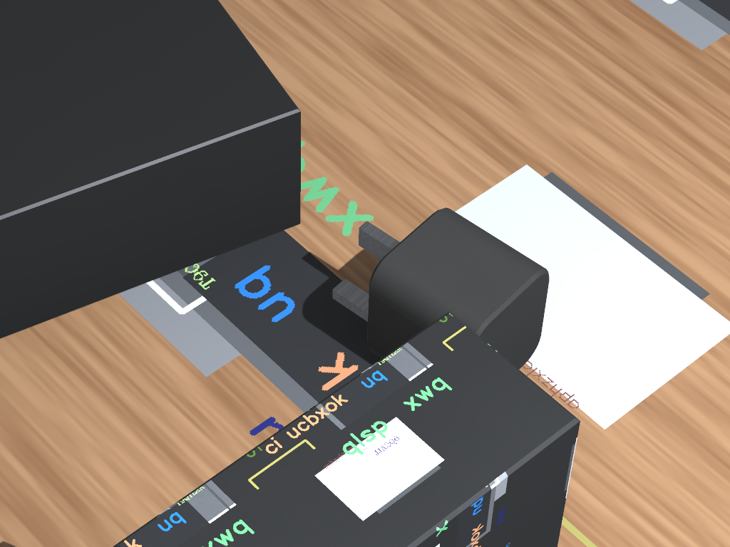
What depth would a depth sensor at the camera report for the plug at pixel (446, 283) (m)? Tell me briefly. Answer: 0.579 m.
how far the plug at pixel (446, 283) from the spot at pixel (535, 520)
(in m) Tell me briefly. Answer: Straight line: 0.187 m.
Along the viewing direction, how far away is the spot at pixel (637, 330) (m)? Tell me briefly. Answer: That's 0.625 m.
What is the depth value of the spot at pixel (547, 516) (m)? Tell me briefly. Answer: It's roughly 0.401 m from the lens.
